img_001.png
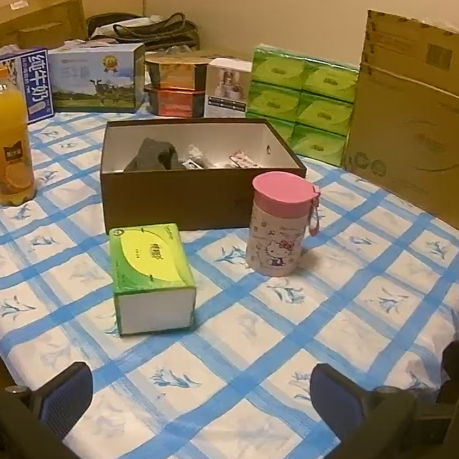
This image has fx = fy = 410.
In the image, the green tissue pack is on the left.
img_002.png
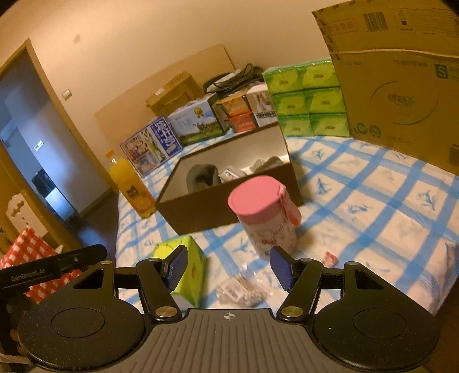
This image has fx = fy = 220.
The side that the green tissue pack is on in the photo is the right.
